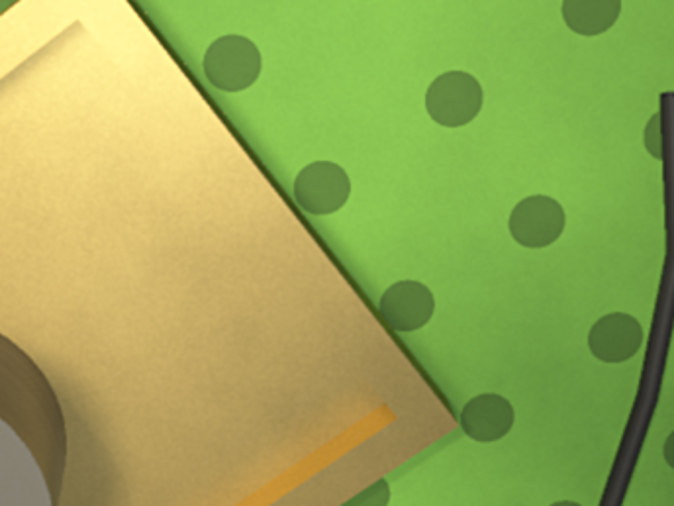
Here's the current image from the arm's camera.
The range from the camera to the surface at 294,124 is 8.9 inches.
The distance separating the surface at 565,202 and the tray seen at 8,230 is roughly 3.8 inches.
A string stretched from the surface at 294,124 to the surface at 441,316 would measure 1.8 inches.
